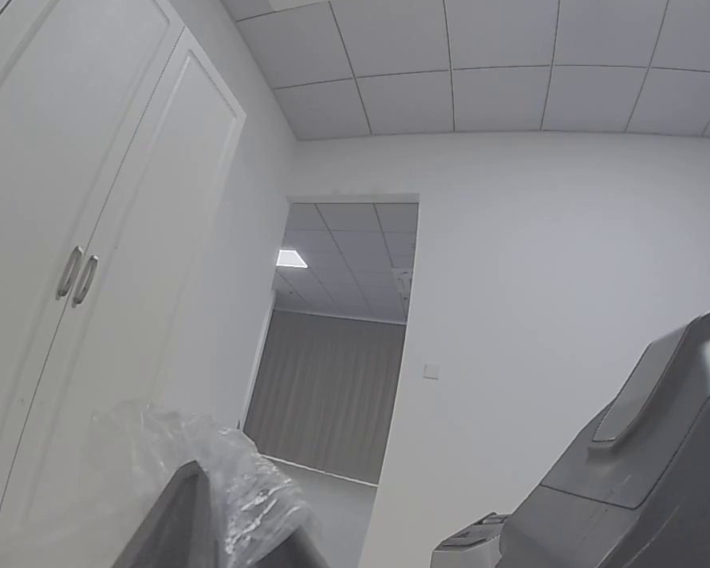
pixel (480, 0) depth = 6 ft
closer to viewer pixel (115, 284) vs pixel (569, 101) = pixel (115, 284)
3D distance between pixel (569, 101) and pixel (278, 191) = 7 ft
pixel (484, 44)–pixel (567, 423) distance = 7 ft
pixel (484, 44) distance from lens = 7 ft
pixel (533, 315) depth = 8 ft
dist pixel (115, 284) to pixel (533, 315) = 7 ft
